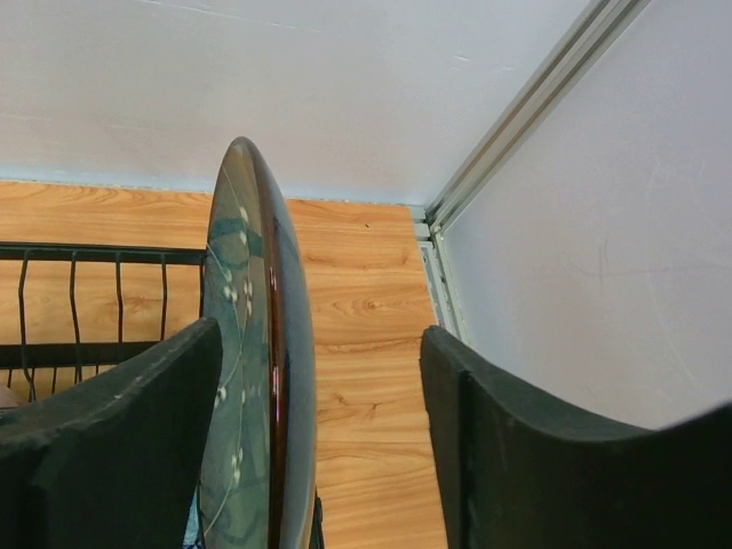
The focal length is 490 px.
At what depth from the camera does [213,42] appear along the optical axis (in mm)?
430

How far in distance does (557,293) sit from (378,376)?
216 millimetres

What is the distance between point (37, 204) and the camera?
0.516 m

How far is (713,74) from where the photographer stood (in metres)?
0.385

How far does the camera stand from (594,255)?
49.0cm

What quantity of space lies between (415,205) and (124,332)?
425 millimetres

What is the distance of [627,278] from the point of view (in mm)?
455

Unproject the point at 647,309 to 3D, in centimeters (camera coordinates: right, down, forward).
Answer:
(24.3, 3.0, 43.6)

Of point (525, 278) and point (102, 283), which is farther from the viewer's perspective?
point (525, 278)

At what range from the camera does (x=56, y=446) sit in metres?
0.061

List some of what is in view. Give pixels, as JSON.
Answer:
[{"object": "flecked plate", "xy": [253, 343]}]

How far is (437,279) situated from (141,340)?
38.8 centimetres

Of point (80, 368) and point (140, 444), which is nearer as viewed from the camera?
point (140, 444)

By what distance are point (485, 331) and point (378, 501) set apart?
257mm

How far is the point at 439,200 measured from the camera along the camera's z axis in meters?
0.712

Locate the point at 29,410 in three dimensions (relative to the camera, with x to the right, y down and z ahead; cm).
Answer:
(-5.6, 2.3, 7.8)

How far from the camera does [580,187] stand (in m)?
0.502
